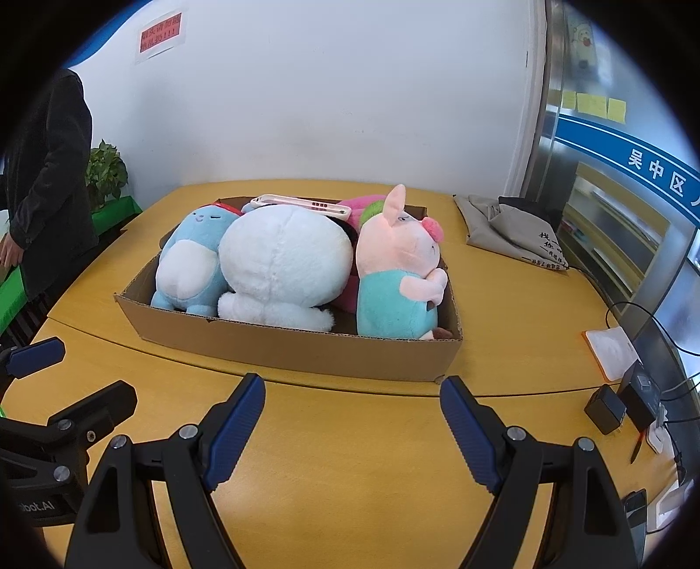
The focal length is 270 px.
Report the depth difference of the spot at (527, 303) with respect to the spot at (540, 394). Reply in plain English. The distance from the camera to the spot at (527, 303) exceeds that to the spot at (540, 394) by 14.9 cm.
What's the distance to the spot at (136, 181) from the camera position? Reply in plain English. Relative to the camera, the spot at (136, 181) sits at a depth of 86.9 cm.
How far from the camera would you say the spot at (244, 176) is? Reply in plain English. As far as I can tell, the spot at (244, 176) is 89.2 cm from the camera.
